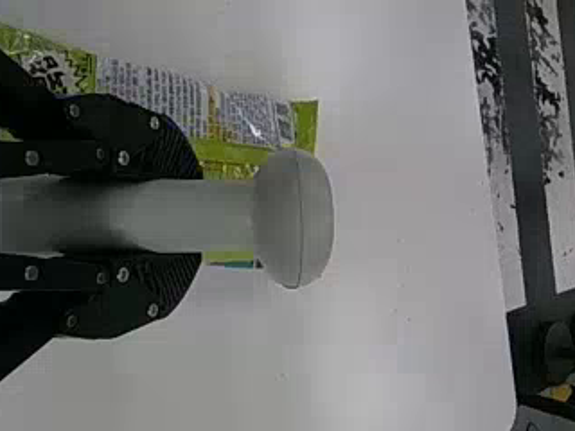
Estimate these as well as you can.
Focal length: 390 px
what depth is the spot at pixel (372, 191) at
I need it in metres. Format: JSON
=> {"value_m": 0.432}
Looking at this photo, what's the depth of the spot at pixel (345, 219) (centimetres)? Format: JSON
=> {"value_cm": 41.1}
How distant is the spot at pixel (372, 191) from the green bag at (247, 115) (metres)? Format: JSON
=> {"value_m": 0.185}
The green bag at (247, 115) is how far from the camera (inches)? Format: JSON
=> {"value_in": 12.1}
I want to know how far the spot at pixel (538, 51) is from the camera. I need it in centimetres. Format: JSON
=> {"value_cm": 213.7}
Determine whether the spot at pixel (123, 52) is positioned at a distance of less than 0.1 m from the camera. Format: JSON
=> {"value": false}
